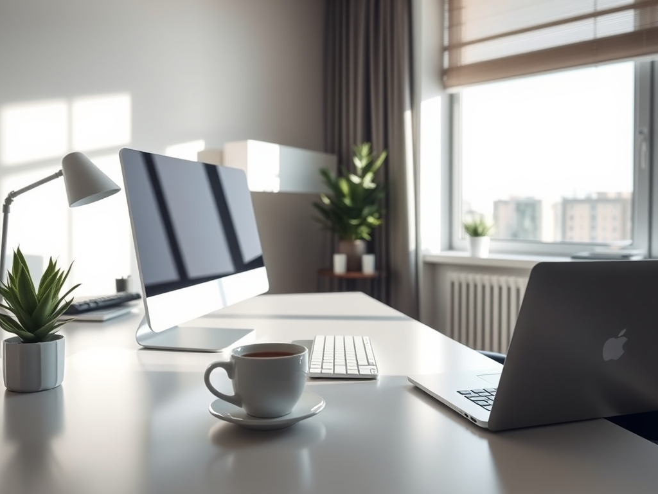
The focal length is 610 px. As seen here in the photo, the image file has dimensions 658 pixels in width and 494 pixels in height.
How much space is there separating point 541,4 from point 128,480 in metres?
3.22

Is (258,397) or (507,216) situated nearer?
(258,397)

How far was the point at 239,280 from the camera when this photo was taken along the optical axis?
1522mm

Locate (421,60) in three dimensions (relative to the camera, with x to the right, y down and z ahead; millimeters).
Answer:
(531, -1073, 3480)

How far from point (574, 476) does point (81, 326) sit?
49.9 inches

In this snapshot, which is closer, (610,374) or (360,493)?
(360,493)

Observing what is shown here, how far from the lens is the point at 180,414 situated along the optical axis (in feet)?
2.83

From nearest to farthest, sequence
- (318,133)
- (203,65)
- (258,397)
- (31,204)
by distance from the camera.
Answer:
(258,397), (31,204), (203,65), (318,133)

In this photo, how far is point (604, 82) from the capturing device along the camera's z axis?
3.08 metres

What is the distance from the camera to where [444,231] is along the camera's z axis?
3.73 meters

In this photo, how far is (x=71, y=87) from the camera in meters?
2.62

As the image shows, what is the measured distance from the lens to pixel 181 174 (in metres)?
1.32

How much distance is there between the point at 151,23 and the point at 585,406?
2.76 metres

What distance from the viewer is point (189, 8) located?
3141 mm

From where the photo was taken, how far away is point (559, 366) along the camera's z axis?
752 mm

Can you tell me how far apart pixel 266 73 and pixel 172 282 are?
8.56 ft

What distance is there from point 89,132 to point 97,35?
1.41 feet

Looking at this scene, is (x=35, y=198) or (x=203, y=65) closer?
(x=35, y=198)

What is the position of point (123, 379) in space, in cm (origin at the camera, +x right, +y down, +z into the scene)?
(-35, 22, 106)

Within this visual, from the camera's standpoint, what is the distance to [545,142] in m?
3.33

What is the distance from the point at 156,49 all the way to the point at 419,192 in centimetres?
158

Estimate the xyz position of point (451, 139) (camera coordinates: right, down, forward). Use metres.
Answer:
(0.76, -0.66, 3.73)

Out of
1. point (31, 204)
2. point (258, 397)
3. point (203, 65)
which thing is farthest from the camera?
point (203, 65)
